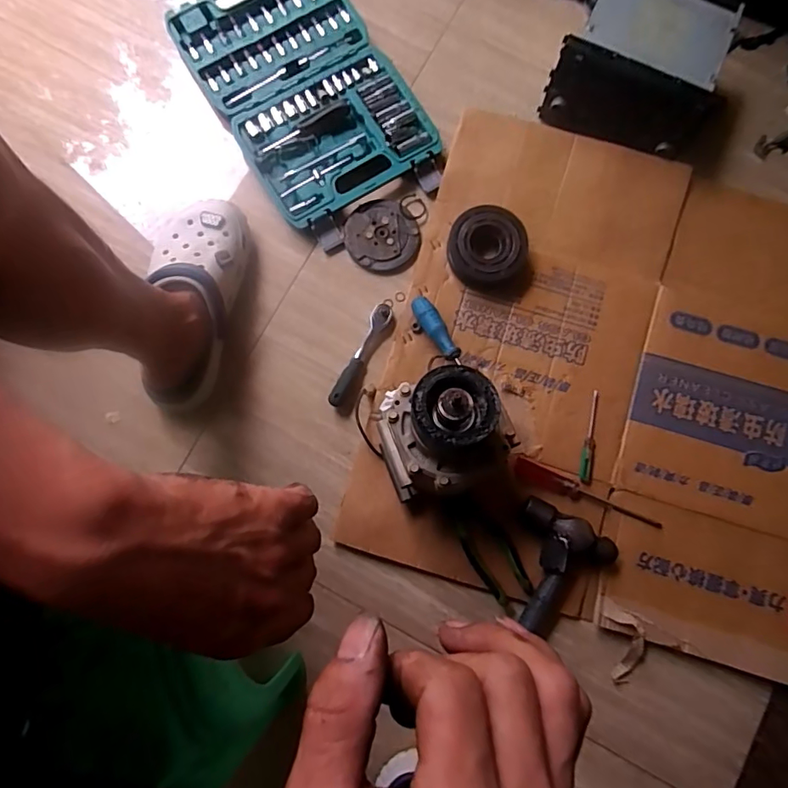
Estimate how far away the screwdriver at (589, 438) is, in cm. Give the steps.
Edges: (596, 390), (584, 485)
Physical size across the line of sight ≈ 12.2 cm
Size in the image = √((596 - 584)² + (485 - 390)²) = 96 px
Focal length ≈ 510 px
Depth = focal length · physical size / size in the image = 510 · 12.2 / 96 = 64.8 cm
